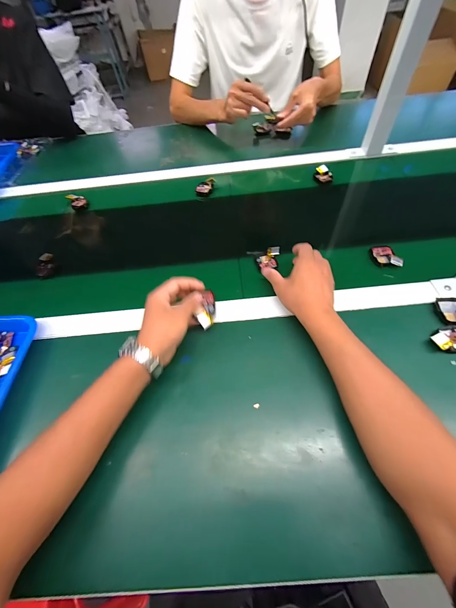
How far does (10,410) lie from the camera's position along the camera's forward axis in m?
0.366

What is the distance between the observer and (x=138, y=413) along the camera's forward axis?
0.342 m

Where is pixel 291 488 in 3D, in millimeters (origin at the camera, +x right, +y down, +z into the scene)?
(72, 211, 295)

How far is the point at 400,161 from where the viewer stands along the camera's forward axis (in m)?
0.622

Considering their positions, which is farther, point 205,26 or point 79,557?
point 205,26

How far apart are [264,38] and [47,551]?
1114 millimetres

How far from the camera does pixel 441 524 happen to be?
0.721 feet

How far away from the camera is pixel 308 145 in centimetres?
90.1

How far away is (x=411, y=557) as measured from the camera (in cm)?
24.3

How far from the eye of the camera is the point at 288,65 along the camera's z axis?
2.545ft

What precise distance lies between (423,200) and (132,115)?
255.7cm

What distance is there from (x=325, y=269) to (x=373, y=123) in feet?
1.501

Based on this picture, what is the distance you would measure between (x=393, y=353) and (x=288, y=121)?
1.973ft

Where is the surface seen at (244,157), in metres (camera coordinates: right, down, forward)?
(0.049, -0.429, 0.755)

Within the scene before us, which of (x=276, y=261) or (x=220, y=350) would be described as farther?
(x=276, y=261)

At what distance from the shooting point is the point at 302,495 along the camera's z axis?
0.956 ft

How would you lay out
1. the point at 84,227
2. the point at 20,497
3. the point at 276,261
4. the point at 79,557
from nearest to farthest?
1. the point at 20,497
2. the point at 79,557
3. the point at 276,261
4. the point at 84,227

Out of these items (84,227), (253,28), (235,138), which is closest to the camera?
(253,28)

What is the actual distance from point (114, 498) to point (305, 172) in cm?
82.1

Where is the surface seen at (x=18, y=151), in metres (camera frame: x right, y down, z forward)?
(-0.607, -0.442, 0.746)

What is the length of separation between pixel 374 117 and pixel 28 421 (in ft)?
2.863

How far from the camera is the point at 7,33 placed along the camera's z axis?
691 millimetres
